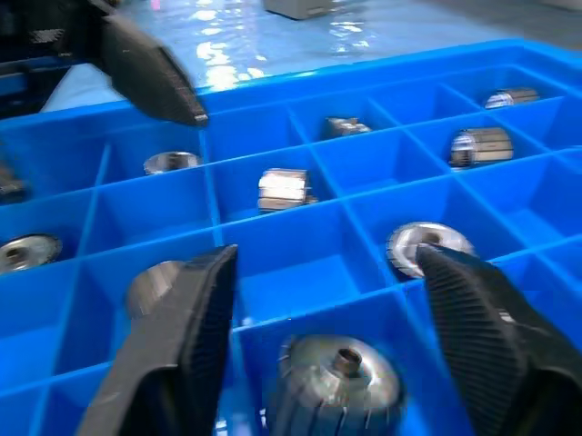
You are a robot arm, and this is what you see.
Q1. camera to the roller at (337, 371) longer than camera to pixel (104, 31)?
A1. no

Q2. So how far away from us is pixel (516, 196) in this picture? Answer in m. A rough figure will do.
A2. 0.18 meters

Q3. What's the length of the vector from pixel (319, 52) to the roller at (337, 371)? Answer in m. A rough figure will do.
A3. 0.43 meters

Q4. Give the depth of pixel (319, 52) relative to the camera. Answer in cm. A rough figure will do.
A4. 44 centimeters

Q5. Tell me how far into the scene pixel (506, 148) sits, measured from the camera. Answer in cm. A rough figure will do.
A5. 18 centimeters

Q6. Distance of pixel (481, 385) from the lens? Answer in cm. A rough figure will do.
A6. 7 centimeters

